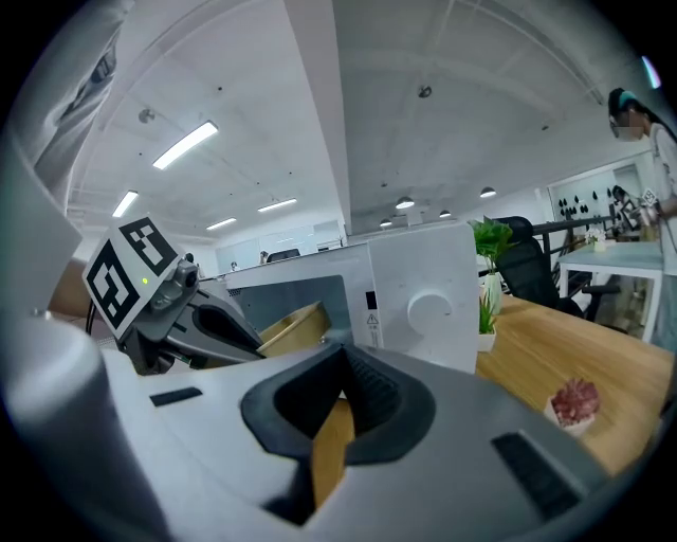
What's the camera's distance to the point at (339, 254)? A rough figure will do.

19 cm.

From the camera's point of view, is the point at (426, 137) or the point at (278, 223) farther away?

The point at (278, 223).

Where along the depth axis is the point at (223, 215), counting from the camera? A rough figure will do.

506 cm.

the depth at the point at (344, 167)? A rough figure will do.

189 cm.

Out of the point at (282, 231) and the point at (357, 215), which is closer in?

The point at (282, 231).

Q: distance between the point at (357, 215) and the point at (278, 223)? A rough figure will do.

340 cm.

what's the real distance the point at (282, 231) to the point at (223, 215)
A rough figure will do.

251 cm.

